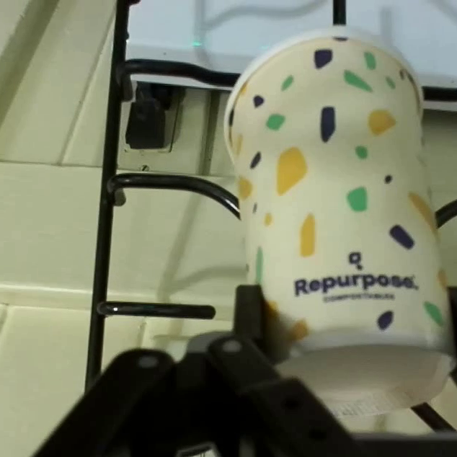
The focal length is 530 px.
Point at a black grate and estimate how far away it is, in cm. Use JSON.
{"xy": [102, 238], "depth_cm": 25.8}
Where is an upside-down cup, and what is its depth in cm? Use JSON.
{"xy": [339, 187], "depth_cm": 15.5}
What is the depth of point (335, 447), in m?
0.083
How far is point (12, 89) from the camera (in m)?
0.432
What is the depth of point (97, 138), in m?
0.402
